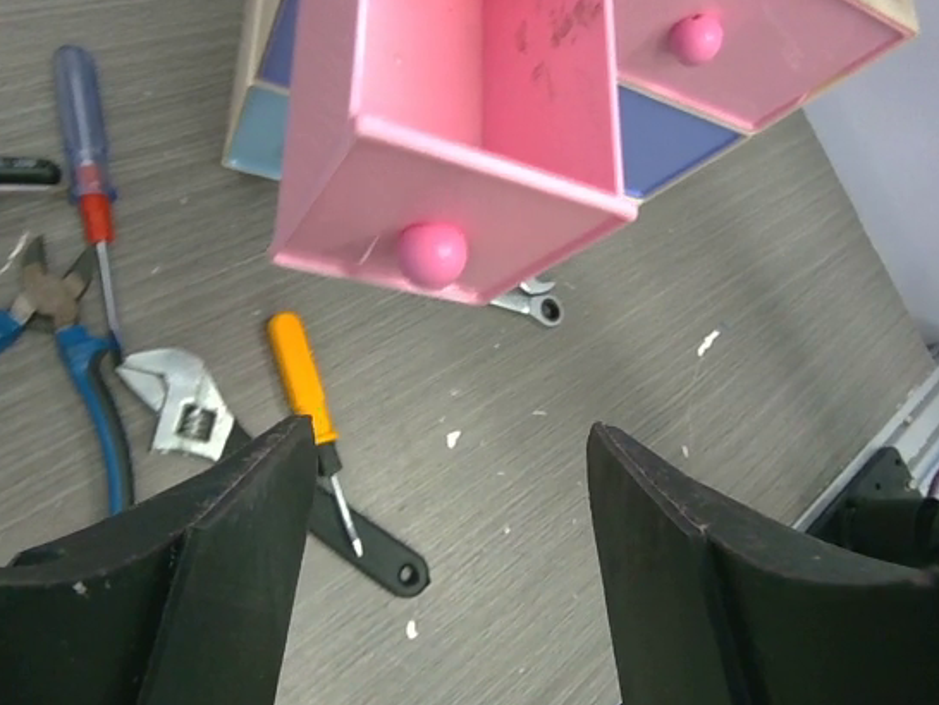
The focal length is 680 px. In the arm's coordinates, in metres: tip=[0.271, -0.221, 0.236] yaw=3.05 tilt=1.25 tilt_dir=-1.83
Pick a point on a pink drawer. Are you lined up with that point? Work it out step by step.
Pink drawer: pixel (736, 30)
Spot straight below the gripper: (253, 513)
Gap right in the image ≈ 0.127 m
Gap up in the image ≈ 0.176 m
Image right, in the arm's axes = (cos(yaw), sin(yaw)) = (cos(3.05), sin(3.05)) = (-0.996, 0.091)
Image up, in the arm's axes = (-sin(yaw), cos(yaw)) = (-0.091, -0.996)
Move = gap right · image right + gap up · image up = 0.127 · (-0.996, 0.091) + 0.176 · (-0.091, -0.996) = (-0.143, -0.164) m
Goal = tip + move = (0.271, -0.221) + (-0.143, -0.164) = (0.128, -0.385) m
Distance to move = √((-0.143)² + (-0.164)²) = 0.218 m
Lined up (within 0.02 m)? 0.218 ≥ 0.02, so no
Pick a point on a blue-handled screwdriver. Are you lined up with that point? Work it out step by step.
Blue-handled screwdriver: pixel (74, 67)
Spot straight below the gripper: (253, 513)
Gap right in the image ≈ -0.114 m
Gap up in the image ≈ 0.207 m
Image right, in the arm's axes = (cos(yaw), sin(yaw)) = (cos(3.05), sin(3.05)) = (-0.996, 0.091)
Image up, in the arm's axes = (-sin(yaw), cos(yaw)) = (-0.091, -0.996)
Move = gap right · image right + gap up · image up = -0.114 · (-0.996, 0.091) + 0.207 · (-0.091, -0.996) = (0.095, -0.217) m
Goal = tip + move = (0.271, -0.221) + (0.095, -0.217) = (0.366, -0.438) m
Distance to move = √(0.095² + (-0.217)²) = 0.237 m
Lined up (within 0.02 m)? 0.237 ≥ 0.02, so no
